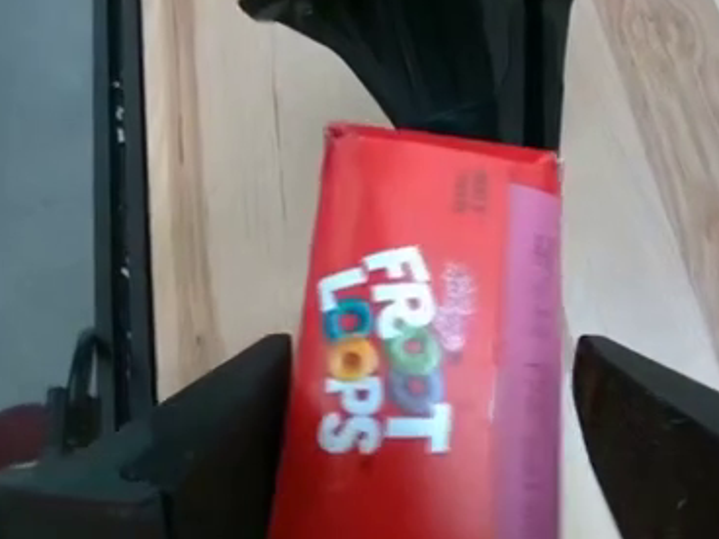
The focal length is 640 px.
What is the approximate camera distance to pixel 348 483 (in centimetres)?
7.9

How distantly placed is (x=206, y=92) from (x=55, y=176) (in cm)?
101.6

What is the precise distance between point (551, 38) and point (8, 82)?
1.32 metres

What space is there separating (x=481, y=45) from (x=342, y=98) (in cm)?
13.4

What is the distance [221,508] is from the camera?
7.1cm

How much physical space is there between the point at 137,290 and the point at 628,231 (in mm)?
176

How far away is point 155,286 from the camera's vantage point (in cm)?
23.1

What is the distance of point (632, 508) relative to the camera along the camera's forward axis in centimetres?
8.5

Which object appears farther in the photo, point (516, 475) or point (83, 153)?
point (83, 153)

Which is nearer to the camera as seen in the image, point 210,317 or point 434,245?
point 434,245

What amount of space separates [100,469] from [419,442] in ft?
0.12

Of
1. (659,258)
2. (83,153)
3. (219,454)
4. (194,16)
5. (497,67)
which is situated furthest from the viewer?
(83,153)

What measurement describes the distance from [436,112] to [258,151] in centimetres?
12.8

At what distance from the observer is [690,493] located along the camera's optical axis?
7.2cm

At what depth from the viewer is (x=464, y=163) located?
8.4cm

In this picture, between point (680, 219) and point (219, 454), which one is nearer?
point (219, 454)

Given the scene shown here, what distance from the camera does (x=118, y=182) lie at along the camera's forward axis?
244 mm

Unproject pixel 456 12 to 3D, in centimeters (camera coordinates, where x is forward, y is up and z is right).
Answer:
(11.8, 4.9, 1.8)

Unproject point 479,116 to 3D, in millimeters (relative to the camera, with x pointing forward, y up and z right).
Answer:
(124, 30, 24)

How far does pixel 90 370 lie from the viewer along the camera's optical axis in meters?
0.22

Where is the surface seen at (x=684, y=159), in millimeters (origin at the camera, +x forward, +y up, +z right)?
(225, 40, 118)

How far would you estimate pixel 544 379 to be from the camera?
0.08 metres

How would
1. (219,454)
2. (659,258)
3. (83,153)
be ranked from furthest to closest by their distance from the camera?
(83,153)
(659,258)
(219,454)
